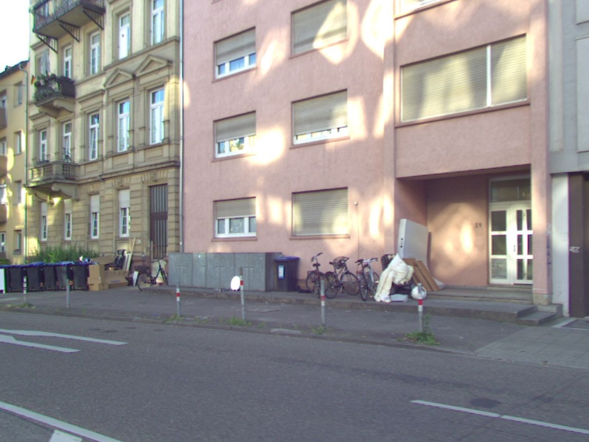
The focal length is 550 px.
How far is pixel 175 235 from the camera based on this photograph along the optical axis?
68.7 feet

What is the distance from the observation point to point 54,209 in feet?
90.6

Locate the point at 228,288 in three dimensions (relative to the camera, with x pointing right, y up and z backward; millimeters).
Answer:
(-2165, -2154, -17831)

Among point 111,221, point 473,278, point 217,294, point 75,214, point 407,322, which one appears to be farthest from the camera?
point 75,214

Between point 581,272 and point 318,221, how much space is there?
7379 millimetres

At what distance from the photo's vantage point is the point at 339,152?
16459 millimetres

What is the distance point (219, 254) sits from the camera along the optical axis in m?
19.4

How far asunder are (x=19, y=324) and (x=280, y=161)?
9122mm

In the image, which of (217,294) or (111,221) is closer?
(217,294)

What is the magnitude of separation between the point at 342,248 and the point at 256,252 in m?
3.49

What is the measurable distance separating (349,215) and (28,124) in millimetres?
21935

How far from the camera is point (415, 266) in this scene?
14.7 m

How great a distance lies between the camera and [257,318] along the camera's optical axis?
12.7 meters

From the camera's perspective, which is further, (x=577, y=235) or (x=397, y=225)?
(x=397, y=225)

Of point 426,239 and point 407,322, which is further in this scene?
point 426,239

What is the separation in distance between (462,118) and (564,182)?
275cm

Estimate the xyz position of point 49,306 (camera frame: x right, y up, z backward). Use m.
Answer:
(-7.48, -2.53, -16.21)

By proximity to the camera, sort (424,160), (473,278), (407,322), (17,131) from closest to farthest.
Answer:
1. (407,322)
2. (424,160)
3. (473,278)
4. (17,131)

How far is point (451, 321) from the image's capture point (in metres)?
11.7

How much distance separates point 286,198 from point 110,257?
30.0ft

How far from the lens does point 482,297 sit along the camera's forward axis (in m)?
13.2

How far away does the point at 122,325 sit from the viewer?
1245cm

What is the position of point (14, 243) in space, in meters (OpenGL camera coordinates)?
(-16.12, -1.25, -30.55)
